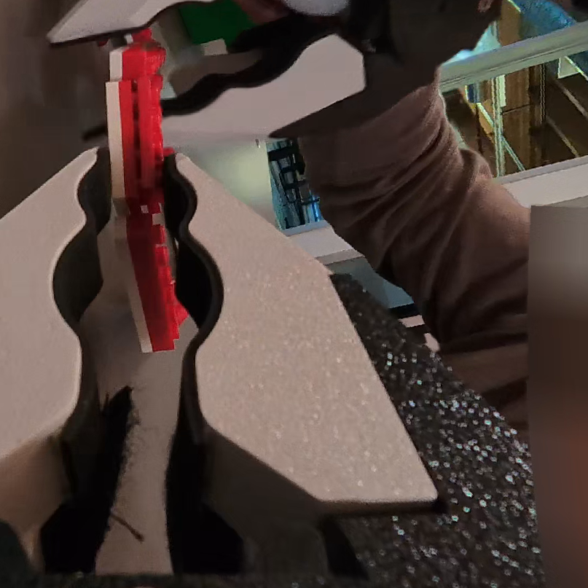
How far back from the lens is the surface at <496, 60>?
333.0 cm
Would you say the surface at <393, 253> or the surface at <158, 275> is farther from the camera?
The surface at <393, 253>
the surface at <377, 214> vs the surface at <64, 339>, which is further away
The surface at <377, 214>
